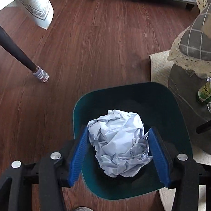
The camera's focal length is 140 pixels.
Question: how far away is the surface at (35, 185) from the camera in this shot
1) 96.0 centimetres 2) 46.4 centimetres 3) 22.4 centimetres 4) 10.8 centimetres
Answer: 2) 46.4 centimetres

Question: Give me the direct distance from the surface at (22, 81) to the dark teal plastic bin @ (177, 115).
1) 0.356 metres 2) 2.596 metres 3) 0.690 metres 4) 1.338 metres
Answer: 3) 0.690 metres

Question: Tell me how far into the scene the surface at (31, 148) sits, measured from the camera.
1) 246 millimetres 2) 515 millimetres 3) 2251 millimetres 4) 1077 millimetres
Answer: 2) 515 millimetres

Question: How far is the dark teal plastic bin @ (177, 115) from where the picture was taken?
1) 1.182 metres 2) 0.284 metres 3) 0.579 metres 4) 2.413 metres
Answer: 2) 0.284 metres

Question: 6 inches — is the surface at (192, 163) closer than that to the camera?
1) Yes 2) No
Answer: 1) Yes

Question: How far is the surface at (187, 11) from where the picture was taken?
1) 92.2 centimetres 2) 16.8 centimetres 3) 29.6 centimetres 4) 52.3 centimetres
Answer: 1) 92.2 centimetres

